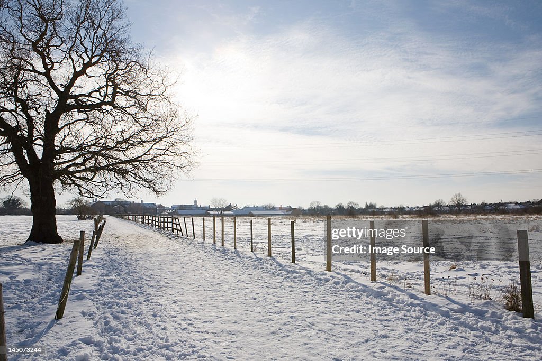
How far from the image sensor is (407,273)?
9.84m

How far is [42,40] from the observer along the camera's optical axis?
1511 cm

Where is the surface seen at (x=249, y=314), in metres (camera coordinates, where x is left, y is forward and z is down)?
(0.37, 5.91, 2.31)

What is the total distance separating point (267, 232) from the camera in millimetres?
26953

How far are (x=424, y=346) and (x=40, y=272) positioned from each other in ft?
30.2

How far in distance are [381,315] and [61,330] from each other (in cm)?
503

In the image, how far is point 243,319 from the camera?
5.66m

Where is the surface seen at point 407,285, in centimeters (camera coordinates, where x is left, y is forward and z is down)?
(-306, 770, 236)

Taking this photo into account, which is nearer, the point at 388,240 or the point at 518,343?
the point at 518,343

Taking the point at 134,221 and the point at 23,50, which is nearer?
the point at 23,50

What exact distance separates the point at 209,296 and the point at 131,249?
923cm

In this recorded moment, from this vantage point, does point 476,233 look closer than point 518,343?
No

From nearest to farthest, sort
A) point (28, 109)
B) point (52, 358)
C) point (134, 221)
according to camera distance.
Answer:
point (52, 358) → point (28, 109) → point (134, 221)

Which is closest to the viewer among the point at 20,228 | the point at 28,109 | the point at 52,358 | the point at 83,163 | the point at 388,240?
the point at 52,358

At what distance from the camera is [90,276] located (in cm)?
855

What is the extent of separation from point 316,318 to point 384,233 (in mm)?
19931

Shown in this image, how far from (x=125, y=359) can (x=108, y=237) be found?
1860cm

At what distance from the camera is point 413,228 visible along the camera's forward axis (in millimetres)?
26094

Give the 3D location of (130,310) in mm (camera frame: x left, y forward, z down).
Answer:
(2544, 6211, 2357)

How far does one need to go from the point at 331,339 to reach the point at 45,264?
9148 mm

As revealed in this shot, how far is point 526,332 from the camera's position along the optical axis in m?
4.82

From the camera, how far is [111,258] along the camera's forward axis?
1207 cm

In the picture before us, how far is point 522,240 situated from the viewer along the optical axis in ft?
18.7
